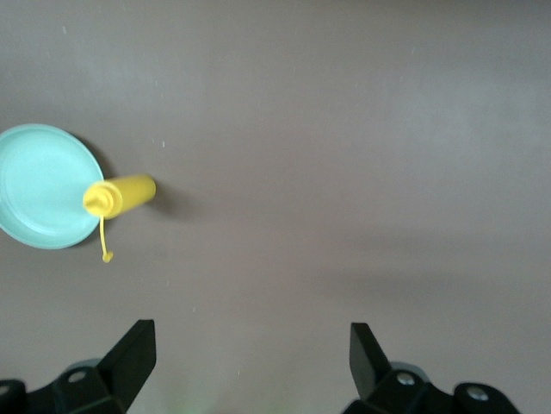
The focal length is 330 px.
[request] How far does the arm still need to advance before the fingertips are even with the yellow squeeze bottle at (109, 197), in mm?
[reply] 258
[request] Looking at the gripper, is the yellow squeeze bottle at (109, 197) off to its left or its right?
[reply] left
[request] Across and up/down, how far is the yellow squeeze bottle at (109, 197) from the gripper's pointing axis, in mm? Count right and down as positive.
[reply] -196, -44
